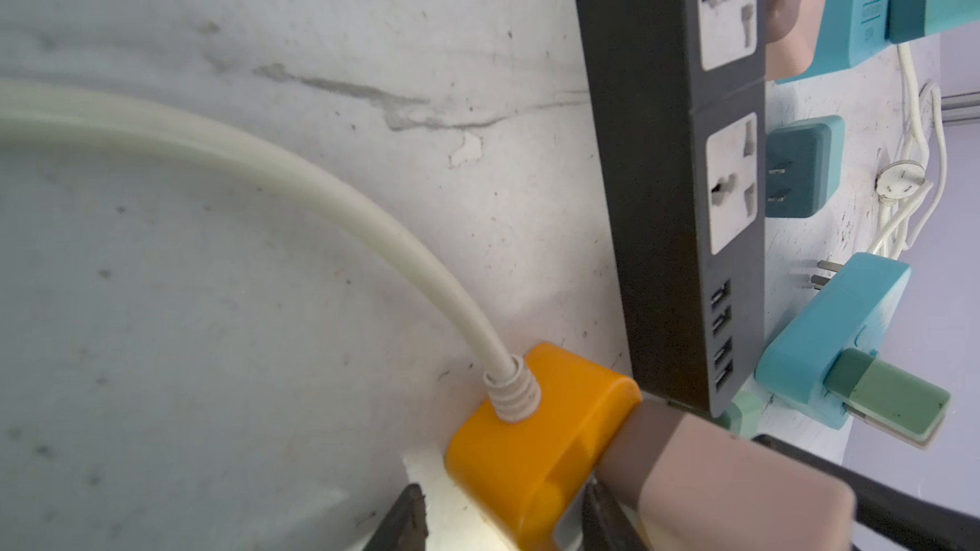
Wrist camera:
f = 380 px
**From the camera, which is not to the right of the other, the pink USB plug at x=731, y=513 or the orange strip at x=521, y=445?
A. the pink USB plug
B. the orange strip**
B

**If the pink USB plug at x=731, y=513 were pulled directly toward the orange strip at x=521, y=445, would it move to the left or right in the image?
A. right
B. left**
B

